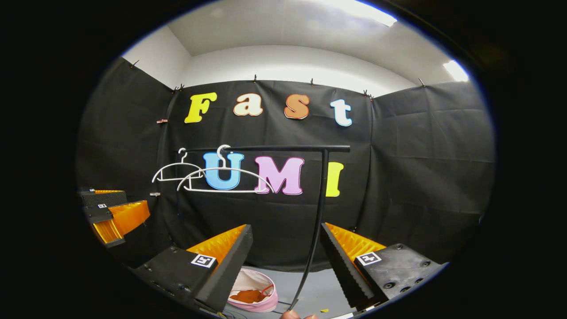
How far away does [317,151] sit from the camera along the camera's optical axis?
0.33 meters

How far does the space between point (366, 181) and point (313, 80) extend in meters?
1.12

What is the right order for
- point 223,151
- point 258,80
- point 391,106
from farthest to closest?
point 258,80, point 391,106, point 223,151

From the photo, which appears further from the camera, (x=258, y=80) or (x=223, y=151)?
(x=258, y=80)

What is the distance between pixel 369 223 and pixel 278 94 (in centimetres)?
143.1

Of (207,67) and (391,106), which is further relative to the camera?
(207,67)

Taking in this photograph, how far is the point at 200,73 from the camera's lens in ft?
3.38

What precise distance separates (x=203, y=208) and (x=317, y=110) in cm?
128.2

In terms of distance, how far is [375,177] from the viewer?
0.97 meters

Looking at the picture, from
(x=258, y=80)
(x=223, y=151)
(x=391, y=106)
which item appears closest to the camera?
(x=223, y=151)

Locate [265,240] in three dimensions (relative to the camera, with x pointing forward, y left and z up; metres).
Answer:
(0.984, 0.162, -0.716)

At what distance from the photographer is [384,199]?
85.0cm

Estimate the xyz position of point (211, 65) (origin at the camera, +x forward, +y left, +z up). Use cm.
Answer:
(107.3, 82.8, 124.6)

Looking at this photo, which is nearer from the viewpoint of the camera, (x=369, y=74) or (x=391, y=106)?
(x=391, y=106)

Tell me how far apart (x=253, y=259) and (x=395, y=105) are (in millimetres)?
1923

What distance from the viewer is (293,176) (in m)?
1.02

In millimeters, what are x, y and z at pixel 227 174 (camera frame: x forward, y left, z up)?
(975, 424, -99)

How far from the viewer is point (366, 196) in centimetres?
102.9

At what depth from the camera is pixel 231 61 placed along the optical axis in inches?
43.69

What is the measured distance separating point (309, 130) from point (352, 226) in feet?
3.36

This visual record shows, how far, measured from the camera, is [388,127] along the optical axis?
0.87 metres

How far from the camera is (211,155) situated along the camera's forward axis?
0.97 meters

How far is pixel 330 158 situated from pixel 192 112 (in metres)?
1.22
